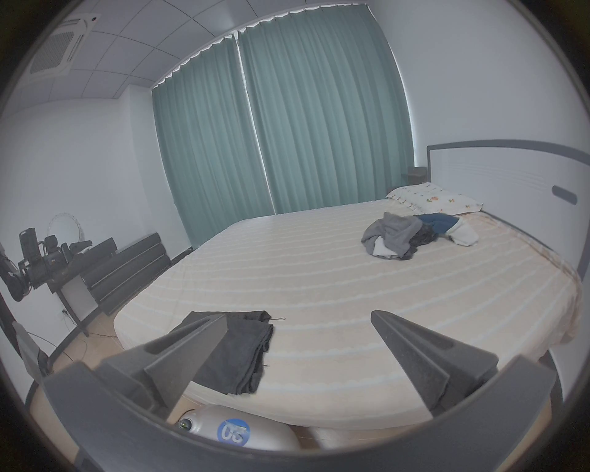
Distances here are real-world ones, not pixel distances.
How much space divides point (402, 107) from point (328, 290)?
6.535ft

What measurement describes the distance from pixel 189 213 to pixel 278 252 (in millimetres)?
2132

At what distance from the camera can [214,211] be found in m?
2.104

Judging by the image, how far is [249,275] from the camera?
651 mm

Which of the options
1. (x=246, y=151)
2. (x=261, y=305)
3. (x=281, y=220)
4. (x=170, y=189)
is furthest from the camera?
(x=170, y=189)

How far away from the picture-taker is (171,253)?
204.4 centimetres

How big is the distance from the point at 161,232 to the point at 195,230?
53.3cm

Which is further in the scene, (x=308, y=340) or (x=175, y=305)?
(x=175, y=305)

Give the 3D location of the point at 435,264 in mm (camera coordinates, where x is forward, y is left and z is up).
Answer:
(441, -494, -97)

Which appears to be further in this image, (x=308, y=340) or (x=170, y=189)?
(x=170, y=189)

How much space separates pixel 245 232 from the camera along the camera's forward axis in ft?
4.179

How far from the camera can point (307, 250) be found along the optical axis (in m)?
0.753

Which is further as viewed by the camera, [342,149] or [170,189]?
[170,189]

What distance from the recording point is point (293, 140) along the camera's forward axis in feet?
5.167

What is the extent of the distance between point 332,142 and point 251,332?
176.4cm

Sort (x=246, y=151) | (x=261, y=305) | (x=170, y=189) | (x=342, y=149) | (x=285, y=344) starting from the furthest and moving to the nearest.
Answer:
(x=170, y=189)
(x=246, y=151)
(x=342, y=149)
(x=261, y=305)
(x=285, y=344)

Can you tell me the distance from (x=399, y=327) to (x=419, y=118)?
1.935 m

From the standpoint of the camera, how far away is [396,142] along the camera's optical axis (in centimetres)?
138.4

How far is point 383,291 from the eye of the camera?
41.5cm

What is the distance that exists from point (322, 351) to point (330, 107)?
6.349 ft

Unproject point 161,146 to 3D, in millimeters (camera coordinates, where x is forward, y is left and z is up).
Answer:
(1823, 2090, 1401)

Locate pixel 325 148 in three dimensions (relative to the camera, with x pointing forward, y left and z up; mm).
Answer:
(1554, -334, 931)

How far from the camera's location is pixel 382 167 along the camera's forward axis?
1.535 metres
